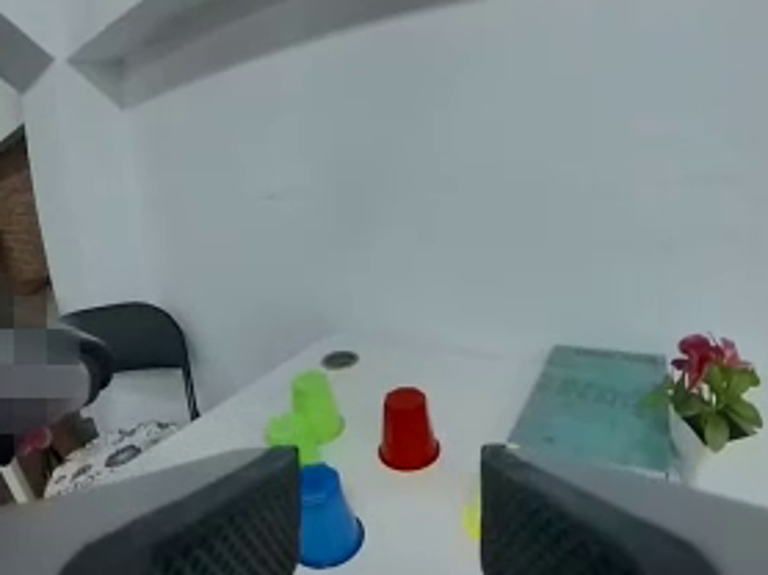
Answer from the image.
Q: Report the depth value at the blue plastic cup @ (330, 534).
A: about 32.0 cm
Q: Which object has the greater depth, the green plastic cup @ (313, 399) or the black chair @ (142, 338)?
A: the black chair
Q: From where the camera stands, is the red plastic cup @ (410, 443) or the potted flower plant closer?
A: the potted flower plant
